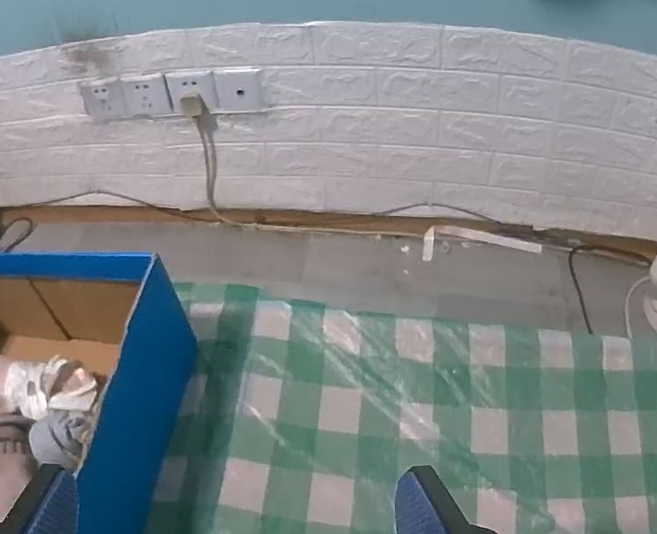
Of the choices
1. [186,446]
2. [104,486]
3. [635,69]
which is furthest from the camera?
[635,69]

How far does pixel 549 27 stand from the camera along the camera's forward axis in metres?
0.708

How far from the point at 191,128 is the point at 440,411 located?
0.721 meters

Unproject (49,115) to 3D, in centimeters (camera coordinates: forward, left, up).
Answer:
(92.2, 51.8, 30.6)

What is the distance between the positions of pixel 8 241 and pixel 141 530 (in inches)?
38.78

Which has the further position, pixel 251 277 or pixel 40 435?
pixel 251 277

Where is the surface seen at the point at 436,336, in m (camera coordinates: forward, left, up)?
(0.418, -0.084, -0.052)

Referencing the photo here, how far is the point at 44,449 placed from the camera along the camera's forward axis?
0.269m

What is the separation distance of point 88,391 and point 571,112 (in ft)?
2.623

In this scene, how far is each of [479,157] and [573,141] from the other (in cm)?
16.8

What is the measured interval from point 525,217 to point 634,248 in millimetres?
245

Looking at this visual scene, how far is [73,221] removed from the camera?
1.110 meters

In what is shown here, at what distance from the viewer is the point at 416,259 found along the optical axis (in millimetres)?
993

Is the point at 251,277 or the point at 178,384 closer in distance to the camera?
the point at 178,384

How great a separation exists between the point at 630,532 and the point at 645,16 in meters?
0.697

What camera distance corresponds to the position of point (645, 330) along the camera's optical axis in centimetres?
86.9

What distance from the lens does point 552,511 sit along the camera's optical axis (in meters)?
0.340

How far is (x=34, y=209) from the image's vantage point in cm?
111.0

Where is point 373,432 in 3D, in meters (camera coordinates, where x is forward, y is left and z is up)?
(0.377, -0.034, -0.116)

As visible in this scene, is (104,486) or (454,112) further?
(454,112)

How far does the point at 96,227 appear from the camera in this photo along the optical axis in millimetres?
1095

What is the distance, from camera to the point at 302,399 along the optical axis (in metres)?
0.387

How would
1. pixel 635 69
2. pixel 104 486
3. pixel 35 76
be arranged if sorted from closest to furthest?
pixel 104 486 → pixel 635 69 → pixel 35 76
